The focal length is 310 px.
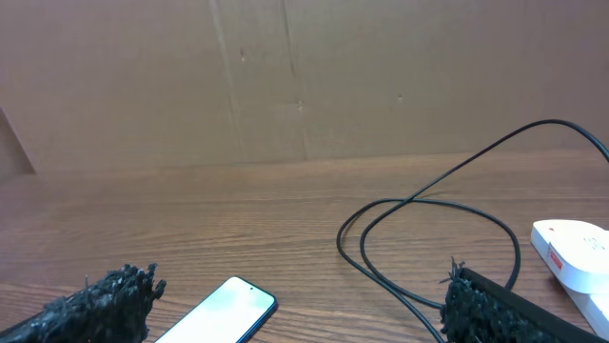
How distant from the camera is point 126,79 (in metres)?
0.669

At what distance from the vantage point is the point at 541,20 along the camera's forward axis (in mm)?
442

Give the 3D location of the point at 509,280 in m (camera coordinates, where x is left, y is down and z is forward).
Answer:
(-0.203, 0.108, 0.299)

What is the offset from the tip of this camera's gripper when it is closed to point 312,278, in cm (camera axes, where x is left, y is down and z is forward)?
(-1.2, 8.7, 25.3)

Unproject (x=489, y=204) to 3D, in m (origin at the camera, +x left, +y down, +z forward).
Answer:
(-0.253, 0.046, 0.413)

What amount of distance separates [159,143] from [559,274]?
74.6 centimetres

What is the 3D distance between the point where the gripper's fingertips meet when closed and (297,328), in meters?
0.232

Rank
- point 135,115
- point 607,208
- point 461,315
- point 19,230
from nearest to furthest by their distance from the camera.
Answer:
point 461,315 < point 607,208 < point 19,230 < point 135,115

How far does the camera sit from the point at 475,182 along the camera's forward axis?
46.6cm

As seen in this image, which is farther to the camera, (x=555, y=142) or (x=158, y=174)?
(x=158, y=174)

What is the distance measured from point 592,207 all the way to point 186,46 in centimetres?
68.6

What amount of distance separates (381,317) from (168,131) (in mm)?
609

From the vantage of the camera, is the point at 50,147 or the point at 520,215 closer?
the point at 520,215

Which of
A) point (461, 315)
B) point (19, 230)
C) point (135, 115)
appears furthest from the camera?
point (135, 115)

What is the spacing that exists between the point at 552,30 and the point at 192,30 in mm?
590

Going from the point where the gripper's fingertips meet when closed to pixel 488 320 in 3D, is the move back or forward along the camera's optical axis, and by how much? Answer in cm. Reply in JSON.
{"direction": "back", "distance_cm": 1.8}

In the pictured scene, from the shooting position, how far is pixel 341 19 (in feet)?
1.681

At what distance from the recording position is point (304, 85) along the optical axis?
22.77 inches

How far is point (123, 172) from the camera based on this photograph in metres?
0.759

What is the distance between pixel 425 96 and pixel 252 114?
331 millimetres

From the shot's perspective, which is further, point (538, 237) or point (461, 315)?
point (538, 237)

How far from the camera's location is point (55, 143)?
80.0 cm

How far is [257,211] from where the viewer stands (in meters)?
0.496

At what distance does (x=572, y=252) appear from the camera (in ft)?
0.905

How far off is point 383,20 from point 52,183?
86.0 centimetres

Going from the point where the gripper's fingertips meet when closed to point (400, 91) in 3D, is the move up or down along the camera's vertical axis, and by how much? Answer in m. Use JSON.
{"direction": "up", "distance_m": 0.172}

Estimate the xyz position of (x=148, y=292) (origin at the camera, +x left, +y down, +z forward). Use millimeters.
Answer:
(46, 37, 93)
